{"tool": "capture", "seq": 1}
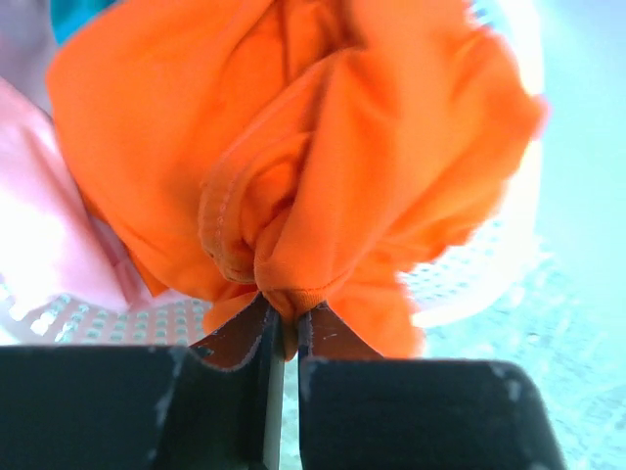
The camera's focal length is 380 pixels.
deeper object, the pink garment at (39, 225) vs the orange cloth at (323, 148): The pink garment.
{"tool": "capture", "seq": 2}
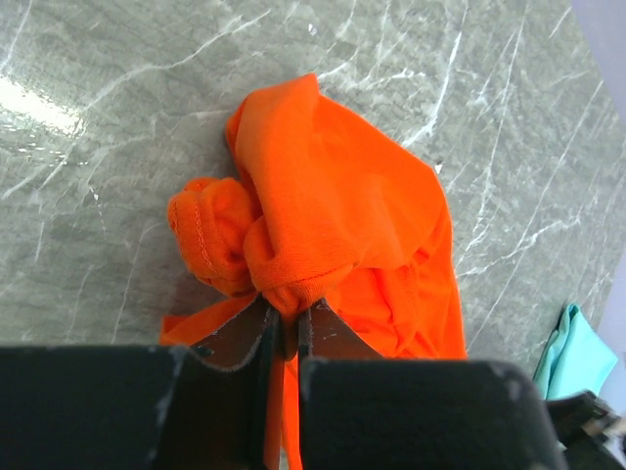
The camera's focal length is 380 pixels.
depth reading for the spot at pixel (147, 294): 22.7 cm.
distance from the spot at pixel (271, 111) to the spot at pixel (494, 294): 39.6 cm.
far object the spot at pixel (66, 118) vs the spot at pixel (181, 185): The spot at pixel (181, 185).
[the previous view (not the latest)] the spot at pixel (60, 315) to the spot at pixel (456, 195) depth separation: 2.6 cm.
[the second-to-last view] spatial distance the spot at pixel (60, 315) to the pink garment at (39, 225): 4.7 cm.
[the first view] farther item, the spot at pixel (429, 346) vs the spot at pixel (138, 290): The spot at pixel (429, 346).
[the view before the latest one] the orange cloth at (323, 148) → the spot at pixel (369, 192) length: 2.1 cm.
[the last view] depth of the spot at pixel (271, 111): 18.8 cm.
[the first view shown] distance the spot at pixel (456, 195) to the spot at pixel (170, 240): 12.8 cm.
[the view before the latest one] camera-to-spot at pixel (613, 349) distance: 52.9 cm.
